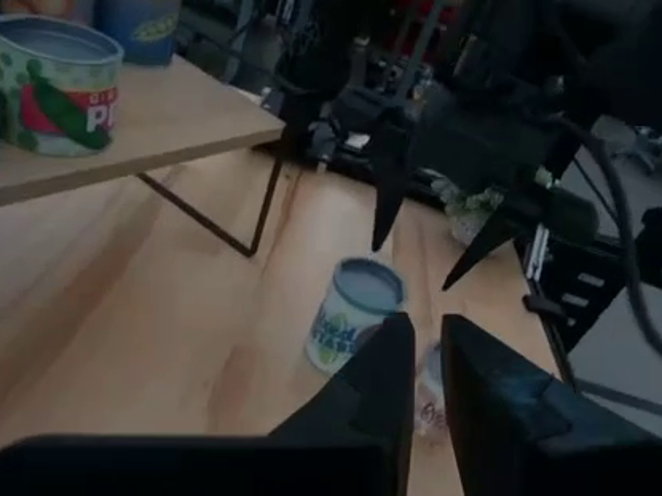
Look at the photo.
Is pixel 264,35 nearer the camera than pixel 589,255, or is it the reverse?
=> pixel 589,255
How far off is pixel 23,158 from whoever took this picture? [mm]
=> 303 millimeters
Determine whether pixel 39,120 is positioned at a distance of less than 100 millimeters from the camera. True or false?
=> false
